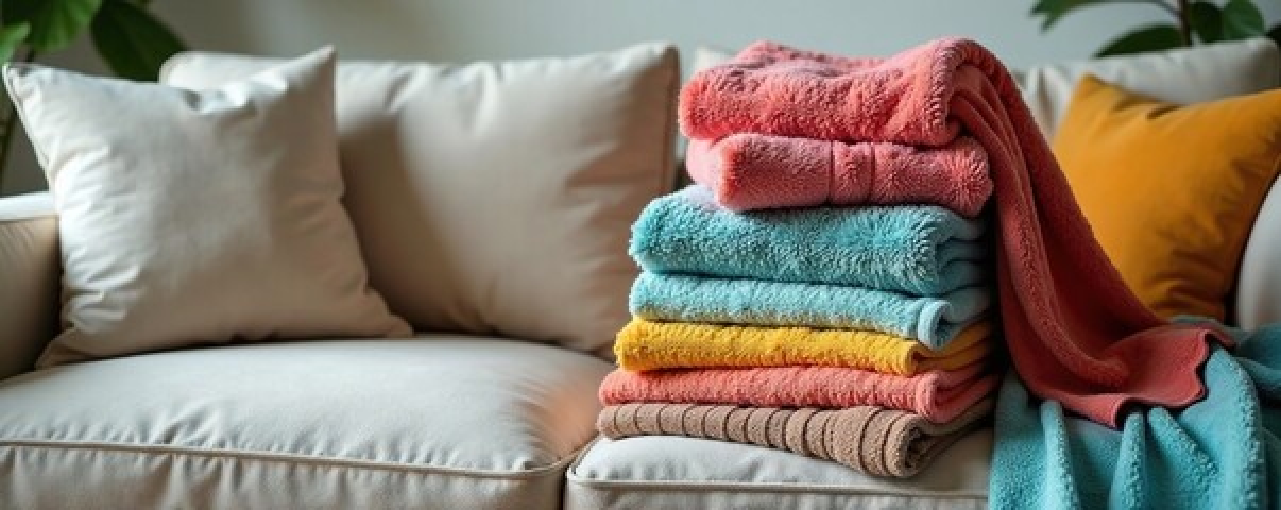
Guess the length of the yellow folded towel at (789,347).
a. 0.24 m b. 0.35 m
b
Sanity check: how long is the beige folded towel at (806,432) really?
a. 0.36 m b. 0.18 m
a
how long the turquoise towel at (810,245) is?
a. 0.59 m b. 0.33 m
b
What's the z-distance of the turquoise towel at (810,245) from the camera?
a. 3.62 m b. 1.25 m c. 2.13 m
c
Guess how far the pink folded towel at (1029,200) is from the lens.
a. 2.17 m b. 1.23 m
a
